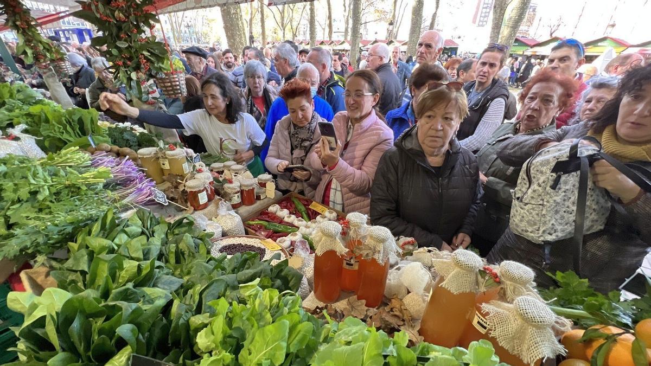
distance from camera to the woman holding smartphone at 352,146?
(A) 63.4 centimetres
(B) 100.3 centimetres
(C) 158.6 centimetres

C

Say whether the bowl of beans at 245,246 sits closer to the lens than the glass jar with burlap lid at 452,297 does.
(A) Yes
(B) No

B

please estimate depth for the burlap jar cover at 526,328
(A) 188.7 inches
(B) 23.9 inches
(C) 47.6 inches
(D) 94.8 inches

B

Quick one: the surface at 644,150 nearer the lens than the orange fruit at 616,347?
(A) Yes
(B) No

B

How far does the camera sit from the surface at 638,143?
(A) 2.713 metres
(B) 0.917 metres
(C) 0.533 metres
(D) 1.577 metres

B

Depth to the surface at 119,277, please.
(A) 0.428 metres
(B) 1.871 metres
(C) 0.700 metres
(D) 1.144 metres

C

